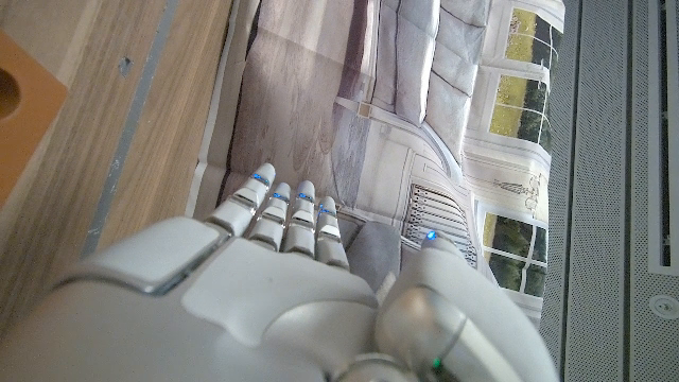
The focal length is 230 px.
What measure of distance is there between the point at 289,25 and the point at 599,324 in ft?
4.905

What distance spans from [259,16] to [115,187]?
342 mm

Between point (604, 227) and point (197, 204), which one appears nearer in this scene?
point (197, 204)

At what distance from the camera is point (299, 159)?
42.3 centimetres

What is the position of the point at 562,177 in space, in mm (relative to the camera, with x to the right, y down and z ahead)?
(1124, -87, 1159)

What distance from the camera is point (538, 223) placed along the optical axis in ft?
2.012

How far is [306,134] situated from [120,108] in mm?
254

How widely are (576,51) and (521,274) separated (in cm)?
131.0

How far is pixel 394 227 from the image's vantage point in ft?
1.492

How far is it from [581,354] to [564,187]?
0.682 metres

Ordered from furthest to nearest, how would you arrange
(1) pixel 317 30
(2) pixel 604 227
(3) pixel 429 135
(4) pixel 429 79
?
(2) pixel 604 227
(4) pixel 429 79
(3) pixel 429 135
(1) pixel 317 30

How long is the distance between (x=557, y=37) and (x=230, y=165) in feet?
3.010

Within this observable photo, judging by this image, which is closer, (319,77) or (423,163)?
(319,77)

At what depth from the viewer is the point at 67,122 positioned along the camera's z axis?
6.72 inches

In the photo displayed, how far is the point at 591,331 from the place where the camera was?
977 millimetres

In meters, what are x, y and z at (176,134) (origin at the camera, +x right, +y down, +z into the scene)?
(-0.223, -0.081, 0.331)

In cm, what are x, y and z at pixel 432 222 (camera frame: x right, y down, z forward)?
(19.6, 4.8, 47.3)

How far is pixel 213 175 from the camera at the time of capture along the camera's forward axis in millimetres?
428

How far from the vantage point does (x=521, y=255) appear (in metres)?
0.608

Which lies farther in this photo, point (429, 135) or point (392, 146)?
point (429, 135)

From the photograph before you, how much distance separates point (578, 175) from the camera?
1122mm

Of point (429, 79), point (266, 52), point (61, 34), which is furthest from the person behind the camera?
point (429, 79)

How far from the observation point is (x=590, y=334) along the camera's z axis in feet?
3.206
